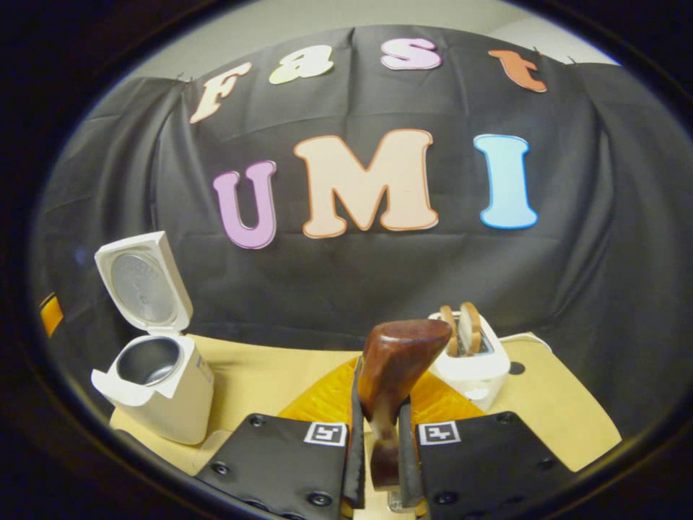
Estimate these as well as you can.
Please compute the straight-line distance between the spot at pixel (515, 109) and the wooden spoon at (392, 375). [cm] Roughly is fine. 90
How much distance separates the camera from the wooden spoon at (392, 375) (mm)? 78
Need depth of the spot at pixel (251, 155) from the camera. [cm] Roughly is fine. 66
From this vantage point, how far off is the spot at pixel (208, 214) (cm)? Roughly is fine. 75
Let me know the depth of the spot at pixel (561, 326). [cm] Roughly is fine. 50
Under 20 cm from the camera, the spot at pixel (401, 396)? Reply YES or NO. YES
